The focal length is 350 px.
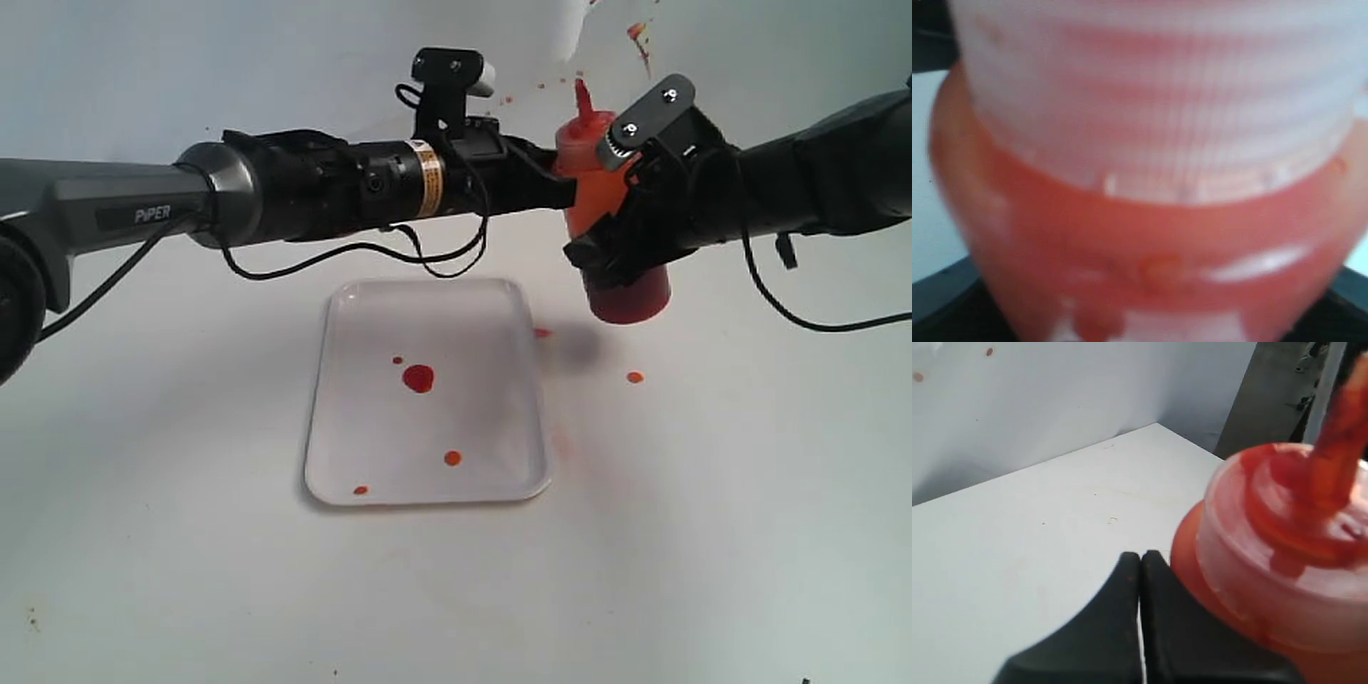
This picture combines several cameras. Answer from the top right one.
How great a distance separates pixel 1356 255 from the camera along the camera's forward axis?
24.9 cm

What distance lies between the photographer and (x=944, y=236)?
211mm

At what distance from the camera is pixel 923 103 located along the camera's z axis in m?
0.250

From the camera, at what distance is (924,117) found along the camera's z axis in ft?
0.804

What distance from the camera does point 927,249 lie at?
8.12 inches

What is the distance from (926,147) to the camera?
0.235 m
